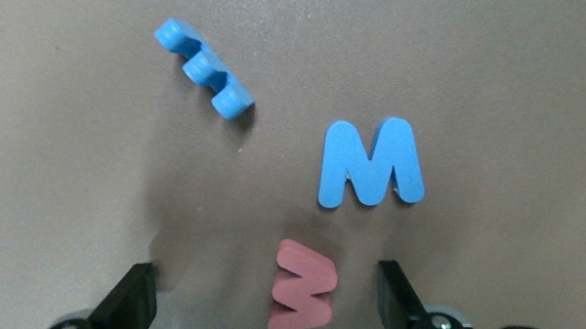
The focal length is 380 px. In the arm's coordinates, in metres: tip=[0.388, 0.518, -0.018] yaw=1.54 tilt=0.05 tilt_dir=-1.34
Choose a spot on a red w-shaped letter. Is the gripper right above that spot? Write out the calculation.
Red w-shaped letter: at (302, 308)
Where the gripper would land: (267, 266)
Error right in the image ≈ 0.015 m
Error up in the image ≈ -0.006 m
Image right, in the arm's axes = (cos(yaw), sin(yaw)) = (cos(1.54), sin(1.54)) = (0.031, 1.000)
Image up, in the arm's axes = (-sin(yaw), cos(yaw)) = (-1.000, 0.031)
Move = error right × image right + error up × image up = 0.015 × (0.031, 1.000) + (-0.006) × (-1.000, 0.031) = (0.006, 0.015) m
New position = tip + move = (0.388, 0.518) + (0.006, 0.015) = (0.394, 0.533) m
Length of the move = √(0.006² + 0.015²) = 0.016 m
Lined up (within 0.02 m)? 0.016 < 0.02, so yes
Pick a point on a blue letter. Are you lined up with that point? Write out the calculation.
Blue letter: at (393, 159)
Where the gripper would land: (267, 266)
Error right in the image ≈ 0.048 m
Error up in the image ≈ 0.052 m
Image right, in the arm's axes = (cos(yaw), sin(yaw)) = (cos(1.54), sin(1.54)) = (0.031, 1.000)
Image up, in the arm's axes = (-sin(yaw), cos(yaw)) = (-1.000, 0.031)
Move = error right × image right + error up × image up = 0.048 × (0.031, 1.000) + 0.052 × (-1.000, 0.031) = (-0.051, 0.050) m
New position = tip + move = (0.388, 0.518) + (-0.051, 0.050) = (0.337, 0.568) m
Length of the move = √((-0.051)² + 0.050²) = 0.071 m
Lined up (within 0.02 m)? 0.071 ≥ 0.02, so no
